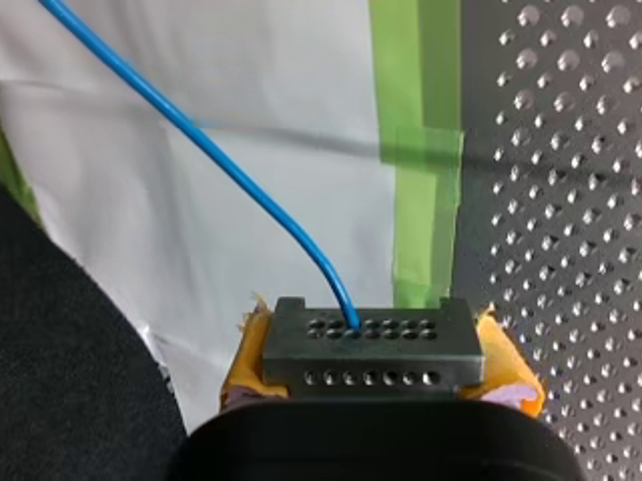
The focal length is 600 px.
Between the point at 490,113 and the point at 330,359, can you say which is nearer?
the point at 330,359

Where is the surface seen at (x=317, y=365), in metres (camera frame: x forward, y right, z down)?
(0.113, -0.001, 0.024)

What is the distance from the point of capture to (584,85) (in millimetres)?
289

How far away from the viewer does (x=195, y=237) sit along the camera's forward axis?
1.661 ft

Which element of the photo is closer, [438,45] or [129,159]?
[438,45]

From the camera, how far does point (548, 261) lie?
0.338 meters

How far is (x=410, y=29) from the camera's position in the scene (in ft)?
1.050

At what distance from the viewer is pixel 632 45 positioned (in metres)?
0.270

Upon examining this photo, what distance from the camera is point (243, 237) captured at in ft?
1.548

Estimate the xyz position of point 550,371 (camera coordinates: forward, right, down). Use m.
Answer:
(0.372, 0.145, 0.083)

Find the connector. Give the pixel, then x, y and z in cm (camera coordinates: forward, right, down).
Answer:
[372,339], at (11.7, 1.0, 1.9)

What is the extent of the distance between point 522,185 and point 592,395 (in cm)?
14.4

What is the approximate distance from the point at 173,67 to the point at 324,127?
12.2 centimetres

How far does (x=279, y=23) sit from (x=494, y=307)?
0.216 meters

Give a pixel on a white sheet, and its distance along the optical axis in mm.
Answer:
(235,271), 500 mm

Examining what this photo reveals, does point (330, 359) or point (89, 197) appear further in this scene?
point (89, 197)

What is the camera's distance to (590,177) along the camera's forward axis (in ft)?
1.002

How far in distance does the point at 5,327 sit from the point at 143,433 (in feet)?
0.609

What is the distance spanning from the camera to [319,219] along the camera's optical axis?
1.362 ft
